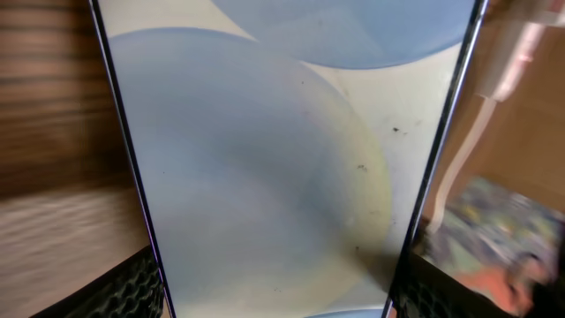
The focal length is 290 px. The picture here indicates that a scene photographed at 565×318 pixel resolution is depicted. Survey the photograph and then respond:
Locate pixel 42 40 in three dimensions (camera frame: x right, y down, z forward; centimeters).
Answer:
(-6.2, -3.1, 7.4)

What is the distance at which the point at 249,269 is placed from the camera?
0.086 meters

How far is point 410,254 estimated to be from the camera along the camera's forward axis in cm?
8.5

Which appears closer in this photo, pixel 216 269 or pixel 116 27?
pixel 116 27

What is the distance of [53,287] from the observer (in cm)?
10.6

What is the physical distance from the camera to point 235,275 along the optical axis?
8.7 centimetres

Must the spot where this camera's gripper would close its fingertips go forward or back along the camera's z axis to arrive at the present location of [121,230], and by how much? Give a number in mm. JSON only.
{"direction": "forward", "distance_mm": 19}

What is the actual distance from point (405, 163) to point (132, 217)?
0.340 feet

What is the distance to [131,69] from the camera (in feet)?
0.200

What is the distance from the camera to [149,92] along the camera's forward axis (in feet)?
0.207

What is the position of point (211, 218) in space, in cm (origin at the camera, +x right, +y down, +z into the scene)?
(-1.9, 1.6, 7.8)

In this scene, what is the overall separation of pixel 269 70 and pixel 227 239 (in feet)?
0.158

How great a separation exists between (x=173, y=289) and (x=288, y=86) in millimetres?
73

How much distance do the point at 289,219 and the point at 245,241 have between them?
1.5cm

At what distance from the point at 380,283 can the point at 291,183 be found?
45mm

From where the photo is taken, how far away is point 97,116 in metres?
0.090

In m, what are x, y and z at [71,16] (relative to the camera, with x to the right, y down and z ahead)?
(-0.056, -0.038, 0.075)

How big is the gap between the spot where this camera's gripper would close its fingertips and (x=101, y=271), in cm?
7.8

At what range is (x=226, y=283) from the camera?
0.291 ft

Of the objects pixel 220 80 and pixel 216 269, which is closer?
pixel 220 80

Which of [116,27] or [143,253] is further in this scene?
[143,253]

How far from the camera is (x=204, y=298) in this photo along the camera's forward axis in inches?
3.62

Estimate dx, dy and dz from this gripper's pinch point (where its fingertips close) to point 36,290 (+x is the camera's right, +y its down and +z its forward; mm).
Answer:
(-87, 13, 7)

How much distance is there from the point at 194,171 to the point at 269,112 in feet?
0.080

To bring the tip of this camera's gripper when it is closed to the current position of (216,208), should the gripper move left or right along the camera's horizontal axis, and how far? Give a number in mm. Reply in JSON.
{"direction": "left", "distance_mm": 17}
